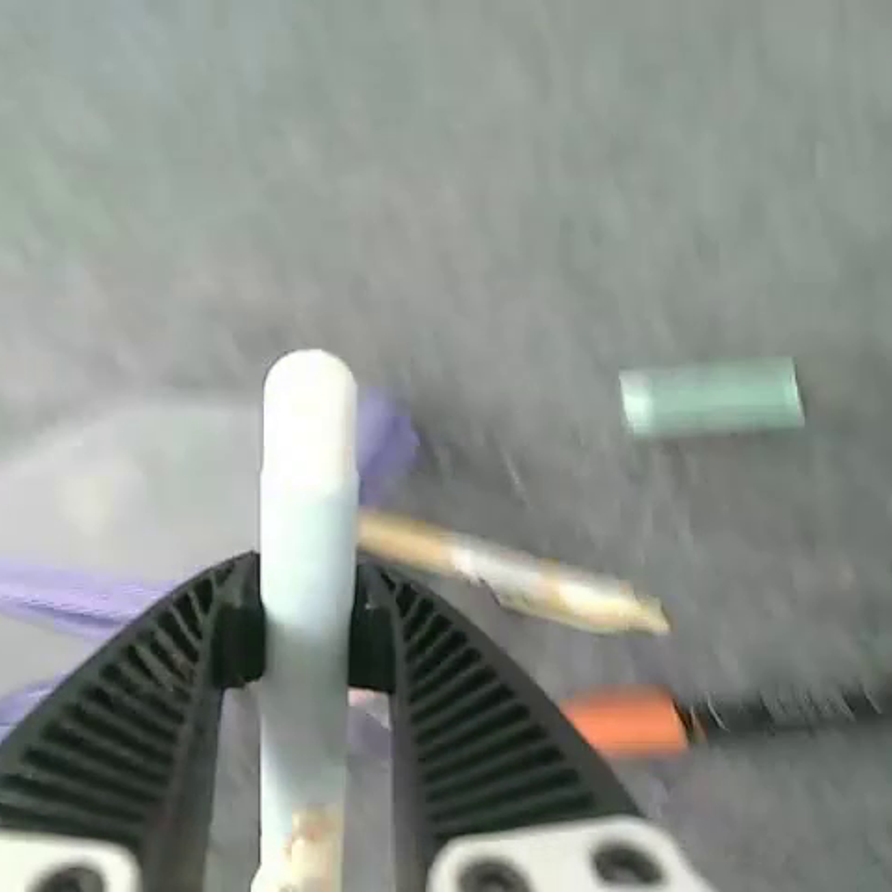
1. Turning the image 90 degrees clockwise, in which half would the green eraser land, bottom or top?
bottom
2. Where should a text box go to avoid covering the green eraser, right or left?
left
